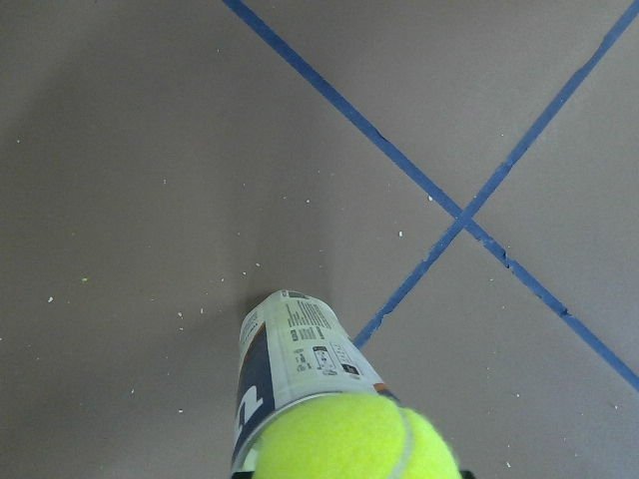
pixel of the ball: (x=350, y=443)
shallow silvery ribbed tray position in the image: can't see any shallow silvery ribbed tray
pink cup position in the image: pink cup not found
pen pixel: no pen in this image
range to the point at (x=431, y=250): 375 millimetres
